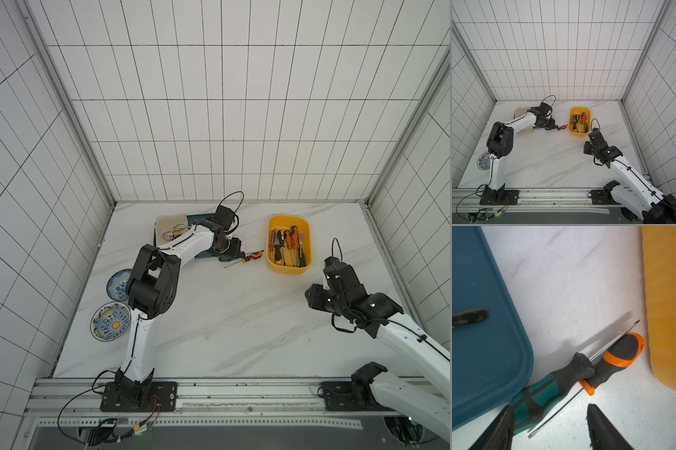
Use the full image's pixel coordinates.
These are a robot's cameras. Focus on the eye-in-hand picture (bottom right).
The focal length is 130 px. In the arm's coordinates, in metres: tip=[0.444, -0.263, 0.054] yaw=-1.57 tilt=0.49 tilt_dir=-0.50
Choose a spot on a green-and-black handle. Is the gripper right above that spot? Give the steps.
Green-and-black handle: at (546, 396)
Going straight down, the gripper lands at: (544, 403)
Gap right in the image ≈ 0.002 m
Gap up in the image ≈ 0.005 m
Image right, in the arm's axes = (cos(yaw), sin(yaw)) = (cos(-1.57), sin(-1.57)) = (0.001, -1.000)
Image up, in the arm's axes = (-sin(yaw), cos(yaw)) = (1.000, 0.001)
Move = gap right × image right + gap up × image up = 0.002 × (0.001, -1.000) + 0.005 × (1.000, 0.001) = (0.005, -0.002) m
Goal = tip + move = (0.444, -0.263) + (0.005, -0.002) = (0.449, -0.265) m
Length of the move = √(0.005² + (-0.002)²) = 0.005 m
Lined up (within 0.02 m)? 0.005 < 0.02, so yes
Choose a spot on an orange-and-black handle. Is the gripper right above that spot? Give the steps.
Orange-and-black handle: at (622, 352)
Going straight down, the gripper lands at: (544, 403)
Gap right in the image ≈ 0.078 m
Gap up in the image ≈ 0.037 m
Image right, in the arm's axes = (cos(yaw), sin(yaw)) = (cos(-1.57), sin(-1.57)) = (0.001, -1.000)
Image up, in the arm's axes = (-sin(yaw), cos(yaw)) = (1.000, 0.001)
Move = gap right × image right + gap up × image up = 0.078 × (0.001, -1.000) + 0.037 × (1.000, 0.001) = (0.037, -0.078) m
Goal = tip + move = (0.444, -0.263) + (0.037, -0.078) = (0.481, -0.341) m
Length of the move = √(0.037² + (-0.078)²) = 0.086 m
Lined up (within 0.02 m)? 0.086 ≥ 0.02, so no
